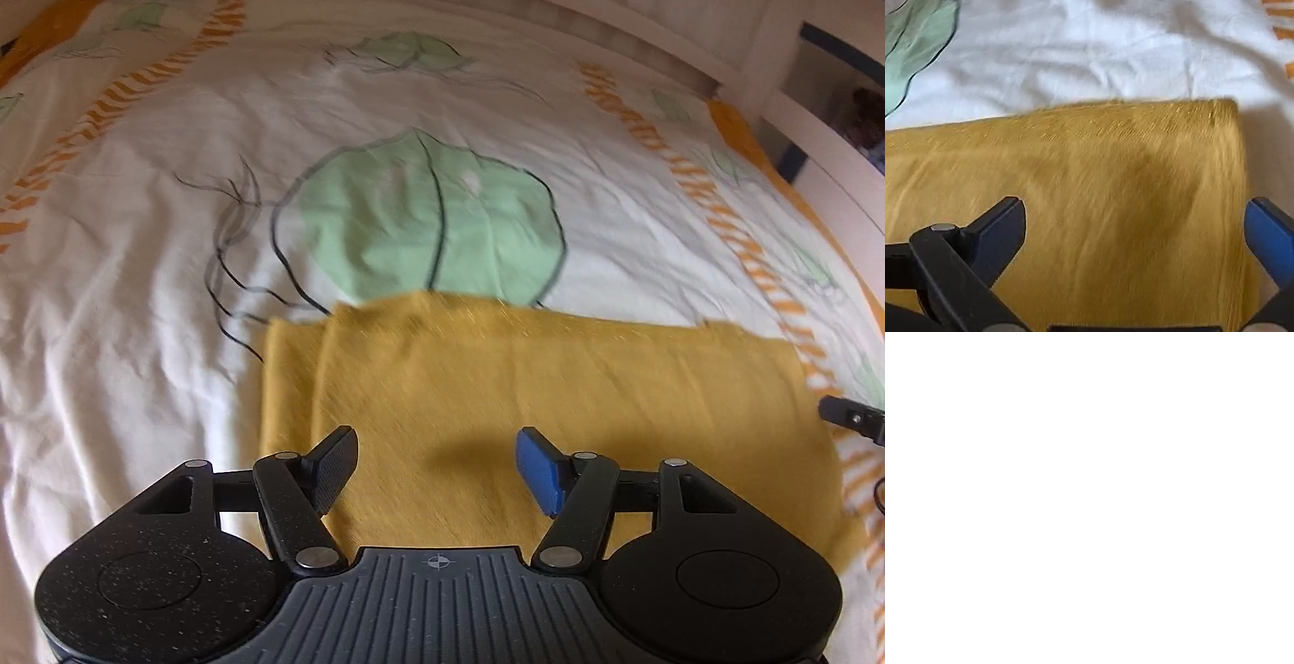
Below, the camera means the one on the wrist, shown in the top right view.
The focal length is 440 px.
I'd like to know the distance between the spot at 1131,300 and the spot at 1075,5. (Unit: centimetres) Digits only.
23.9
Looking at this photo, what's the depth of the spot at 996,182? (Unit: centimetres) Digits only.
22.2
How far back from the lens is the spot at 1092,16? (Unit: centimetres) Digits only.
30.8
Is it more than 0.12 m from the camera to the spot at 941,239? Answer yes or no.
no
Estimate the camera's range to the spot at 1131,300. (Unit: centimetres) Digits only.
16.5
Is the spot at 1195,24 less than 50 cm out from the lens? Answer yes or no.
yes
